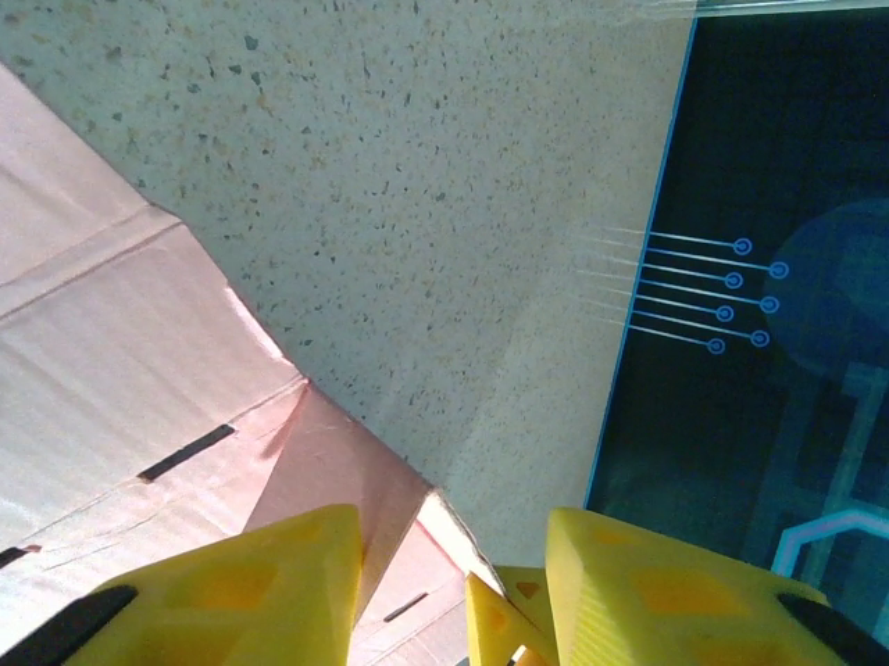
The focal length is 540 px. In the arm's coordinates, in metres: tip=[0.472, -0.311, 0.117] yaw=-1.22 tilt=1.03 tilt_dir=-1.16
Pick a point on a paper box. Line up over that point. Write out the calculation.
Paper box: at (153, 405)
Where the gripper would land: (161, 397)
Gap right in the picture ~ -0.002 m
Gap up in the picture ~ -0.002 m
Picture right, in the arm's axes = (cos(yaw), sin(yaw)) = (cos(-1.22), sin(-1.22)) = (0.344, -0.939)
Picture up, in the arm's axes = (-sin(yaw), cos(yaw)) = (0.939, 0.344)
Move = gap right * picture right + gap up * picture up = -0.002 * (0.344, -0.939) + (-0.002) * (0.939, 0.344) = (-0.003, 0.001) m
New position = tip + move = (0.472, -0.311) + (-0.003, 0.001) = (0.469, -0.310) m
Distance to move = sqrt((-0.003)**2 + 0.001**2) = 0.003 m
Already lined up (within 0.02 m)? 0.003 < 0.02, so yes
